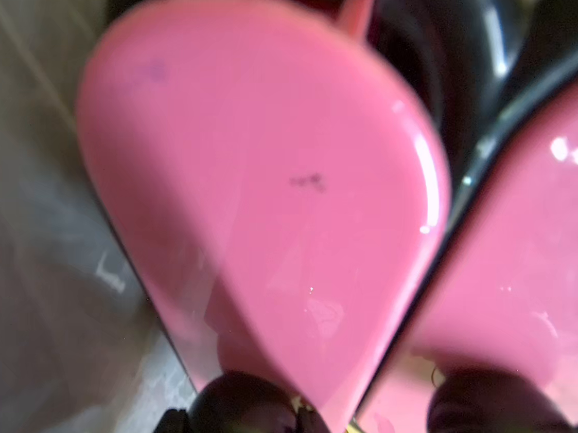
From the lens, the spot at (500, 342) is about 8 centimeters away.
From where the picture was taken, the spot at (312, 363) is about 8 centimeters away.
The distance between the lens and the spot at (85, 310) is 7 centimeters.
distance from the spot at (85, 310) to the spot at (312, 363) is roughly 5 centimeters
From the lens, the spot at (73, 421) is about 7 centimeters away.
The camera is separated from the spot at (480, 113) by 5 centimeters.
